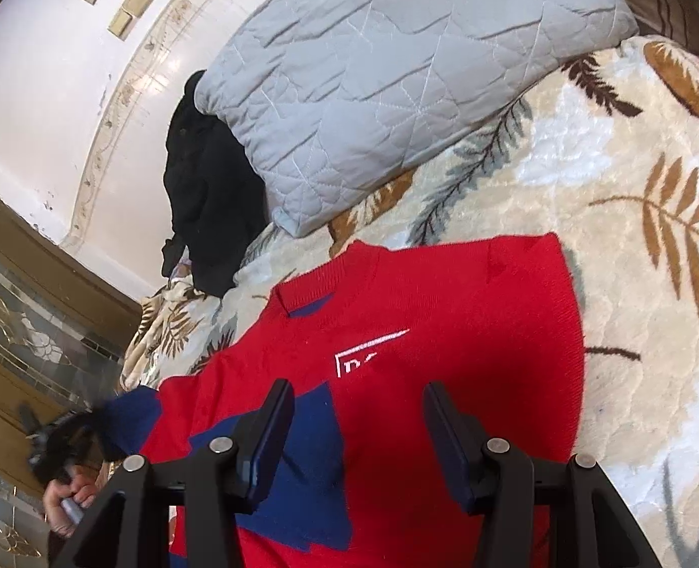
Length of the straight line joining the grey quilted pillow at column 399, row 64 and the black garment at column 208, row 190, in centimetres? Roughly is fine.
39cm
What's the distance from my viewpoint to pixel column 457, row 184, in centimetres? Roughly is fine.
26cm
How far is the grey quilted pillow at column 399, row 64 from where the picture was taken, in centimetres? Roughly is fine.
25cm
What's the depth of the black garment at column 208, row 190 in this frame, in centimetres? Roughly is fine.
49cm
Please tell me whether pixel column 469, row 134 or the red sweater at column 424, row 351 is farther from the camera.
pixel column 469, row 134
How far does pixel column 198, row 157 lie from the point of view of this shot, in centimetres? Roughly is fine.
53cm
